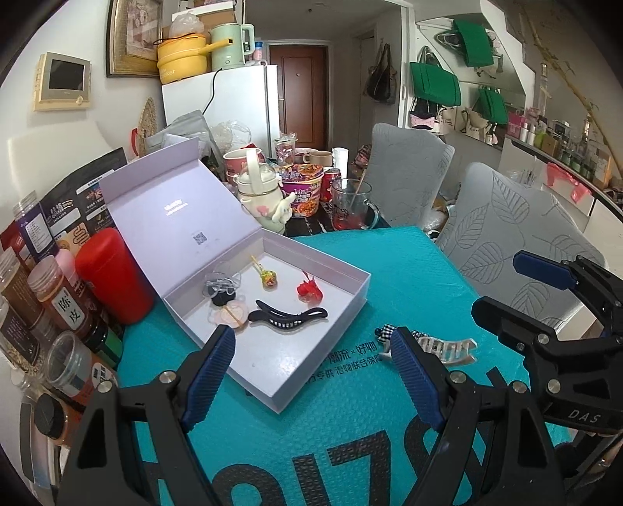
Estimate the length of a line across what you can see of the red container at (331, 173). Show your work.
Physical size ≈ 9.9 cm
Opposite edges: (325, 202), (333, 167)
Size in pixels = √((333 − 325)² + (202 − 167)²) = 36 px
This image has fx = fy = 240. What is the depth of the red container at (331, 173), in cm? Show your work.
Depth = focal length × physical size / size in pixels = 240 × 9.9 / 36 = 66.0 cm
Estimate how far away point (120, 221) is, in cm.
30.9
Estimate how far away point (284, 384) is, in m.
0.219
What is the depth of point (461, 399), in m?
0.057
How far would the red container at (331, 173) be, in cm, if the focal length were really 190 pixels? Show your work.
Depth = focal length × physical size / size in pixels = 190 × 9.9 / 36 = 52.2 cm
